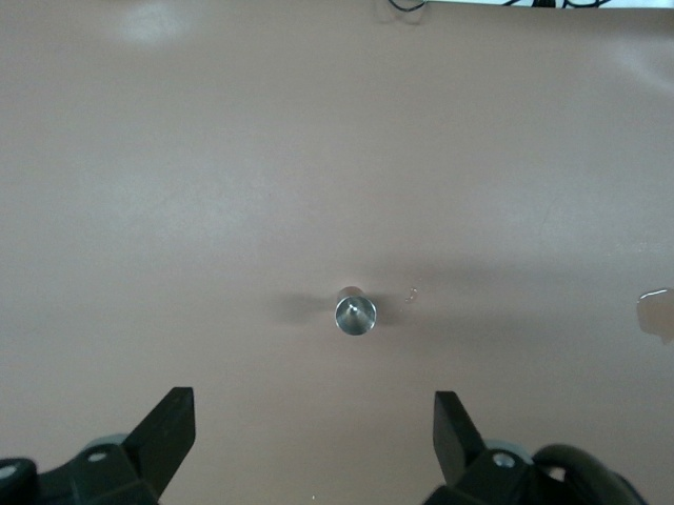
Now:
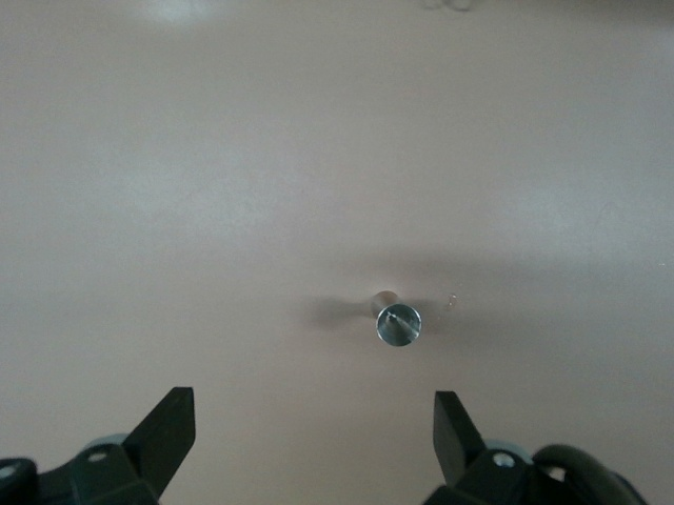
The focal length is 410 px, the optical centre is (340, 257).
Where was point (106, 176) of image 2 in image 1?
[85, 185]
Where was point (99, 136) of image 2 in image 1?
[77, 147]
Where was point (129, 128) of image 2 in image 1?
[105, 140]
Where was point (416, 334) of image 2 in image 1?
[372, 323]
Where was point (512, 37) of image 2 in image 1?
[460, 47]
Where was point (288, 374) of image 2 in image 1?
[260, 367]
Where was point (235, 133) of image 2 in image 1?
[205, 142]
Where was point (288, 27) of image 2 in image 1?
[252, 43]
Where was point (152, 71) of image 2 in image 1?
[126, 86]
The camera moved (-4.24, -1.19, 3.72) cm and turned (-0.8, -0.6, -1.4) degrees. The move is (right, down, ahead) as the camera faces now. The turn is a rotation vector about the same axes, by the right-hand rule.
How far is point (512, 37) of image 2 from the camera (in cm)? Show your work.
Same point in image 1: (460, 47)
Lens distortion: small
Corrected for the turn = (460, 47) rotated by (0.8, 0.6, 1.4) degrees = (471, 42)
Parallax in x = 471 - 512 = -41 px
Pixels from centre = 471 - 340 = 131 px
Depth = (focal length * move right - pixels from centre * move ahead) / parallax = (410 * (-4.24) - 131 * 3.72) / (-41) = (-1738.4 - 487.32) / (-41) = -2225.72 / (-41) = 54.3 cm
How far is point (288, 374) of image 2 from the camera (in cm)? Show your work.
Same point in image 1: (260, 367)
Lens distortion: small
Corrected for the turn = (260, 367) rotated by (0.8, 0.6, 1.4) degrees = (262, 359)
Parallax in x = 262 - 288 = -26 px
Pixels from centre = 262 - 340 = -78 px
Depth = (focal length * move right - pixels from centre * move ahead) / parallax = (410 * (-4.24) - (-78) * 3.72) / (-26) = (-1738.4 - (-290.16)) / (-26) = -1448.24 / (-26) = 55.7 cm
